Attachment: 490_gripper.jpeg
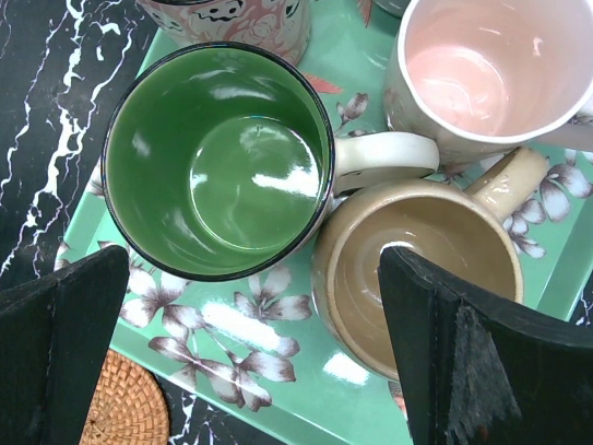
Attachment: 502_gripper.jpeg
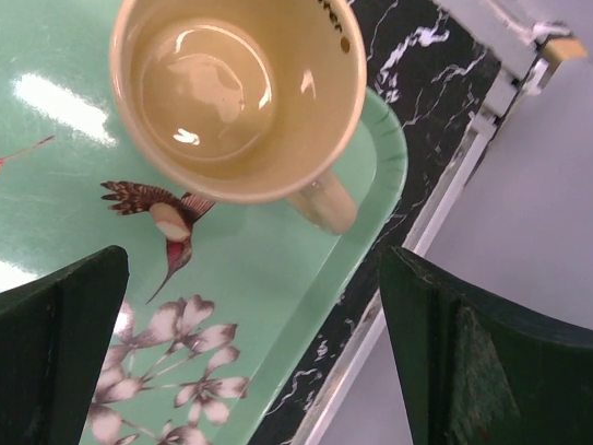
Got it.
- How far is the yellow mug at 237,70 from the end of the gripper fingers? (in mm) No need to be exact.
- About 109 mm from the yellow mug at 237,70.
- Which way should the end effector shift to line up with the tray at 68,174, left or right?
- It's left for the tray at 68,174.
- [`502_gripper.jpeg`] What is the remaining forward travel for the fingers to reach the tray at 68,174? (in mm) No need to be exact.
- About 63 mm along the axis.
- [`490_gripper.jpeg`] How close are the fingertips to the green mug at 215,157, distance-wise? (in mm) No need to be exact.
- It's 144 mm.
